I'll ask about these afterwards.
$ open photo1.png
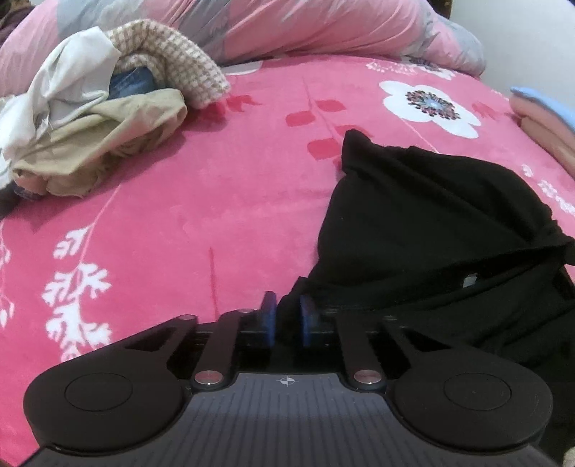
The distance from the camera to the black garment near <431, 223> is 7.4 in.
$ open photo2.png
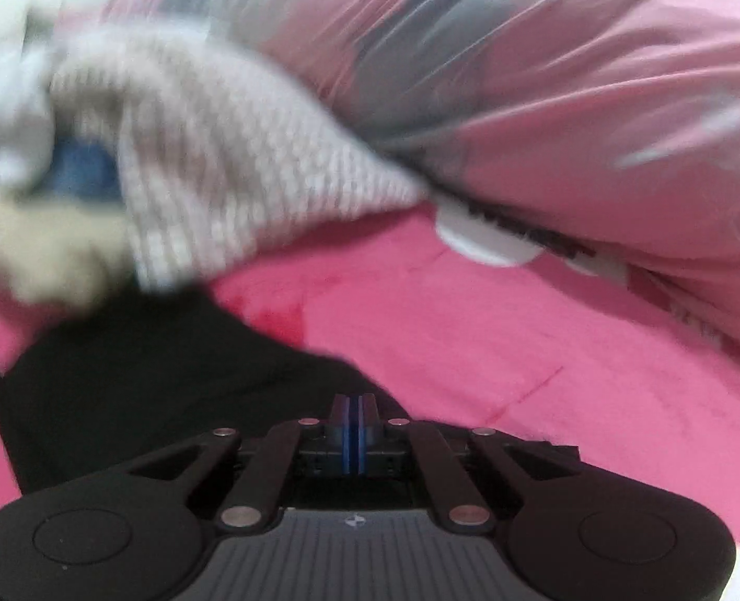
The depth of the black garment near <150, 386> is 7.1 in.
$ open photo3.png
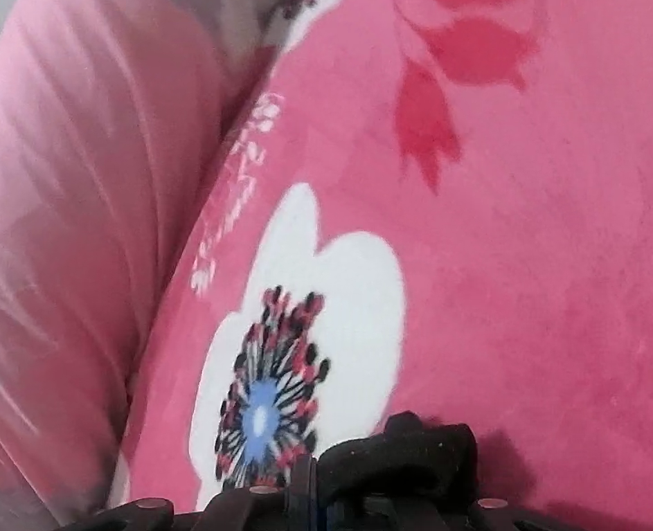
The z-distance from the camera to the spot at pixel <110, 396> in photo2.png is 6.7 in.
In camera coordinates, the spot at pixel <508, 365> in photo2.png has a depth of 8.4 in.
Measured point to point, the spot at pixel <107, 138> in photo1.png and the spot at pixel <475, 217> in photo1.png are 13.7 in apart.
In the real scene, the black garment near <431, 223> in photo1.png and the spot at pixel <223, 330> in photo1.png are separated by 6.7 in, point to point.
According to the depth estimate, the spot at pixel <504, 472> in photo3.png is 4.9 in from the camera.
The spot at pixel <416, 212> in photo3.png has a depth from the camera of 8.0 in.
